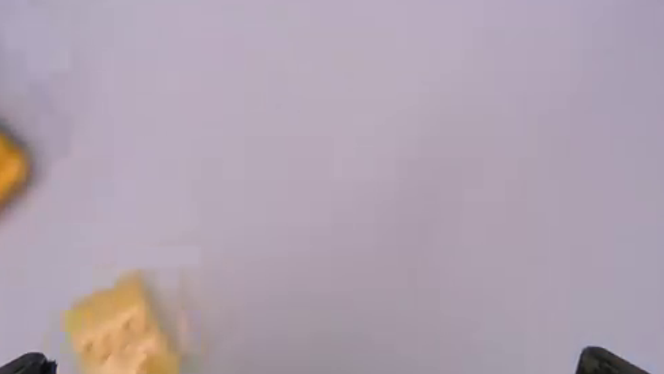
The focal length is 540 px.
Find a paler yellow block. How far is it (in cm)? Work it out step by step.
Position in the image: (126, 355)
Edge pixels: (81, 364), (158, 326)
Apparent span = √((158 − 81)² + (364 − 326)²) = 86 px
Physical span ≈ 3.0 cm
Depth = focal length × physical span / apparent span = 540 × 3.0 / 86 = 18.8 cm
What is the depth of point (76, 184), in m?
0.23
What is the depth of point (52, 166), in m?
0.23
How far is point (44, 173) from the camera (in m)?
0.23
